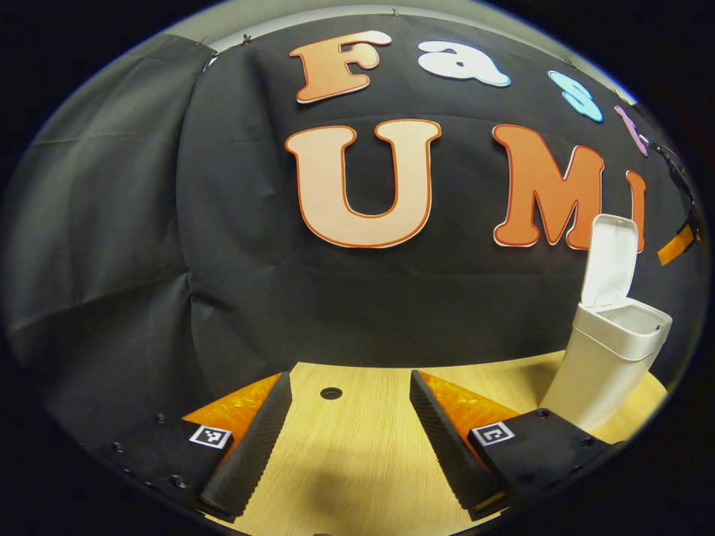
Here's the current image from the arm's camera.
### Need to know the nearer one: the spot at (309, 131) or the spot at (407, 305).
The spot at (309, 131).

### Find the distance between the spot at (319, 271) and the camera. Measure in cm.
Around 54.8 cm.

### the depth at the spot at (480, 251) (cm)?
Around 46.4 cm.

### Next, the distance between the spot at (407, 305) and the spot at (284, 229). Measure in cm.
Around 35.3 cm.

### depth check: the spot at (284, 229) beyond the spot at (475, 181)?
Yep.

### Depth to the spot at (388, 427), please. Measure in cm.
Around 42.4 cm.

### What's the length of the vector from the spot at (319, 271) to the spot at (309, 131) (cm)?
Around 36.6 cm.

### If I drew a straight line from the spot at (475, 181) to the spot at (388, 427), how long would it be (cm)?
Around 63.3 cm.

